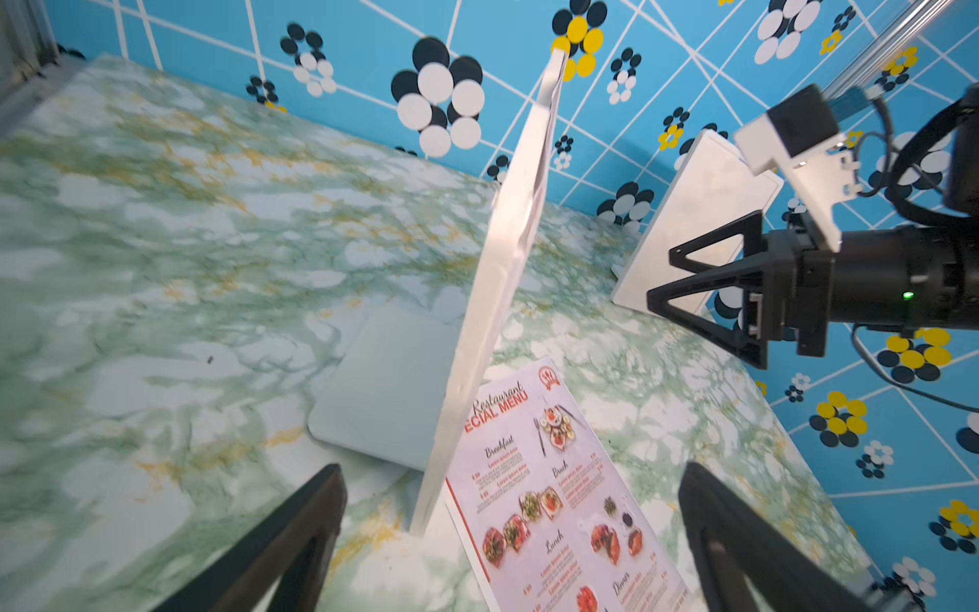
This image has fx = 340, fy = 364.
Input: Question for the scene: gripper goes 6 cm ahead in its facing direction — is the menu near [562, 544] still beyond it? Return a boolean.
Output: true
Input: The menu - up or down from the tool axis in the wrist image?
Output: down
Input: The gripper needs to line up with the menu; what side-to-side move does that take, in cm? Round it.
Output: 6 right
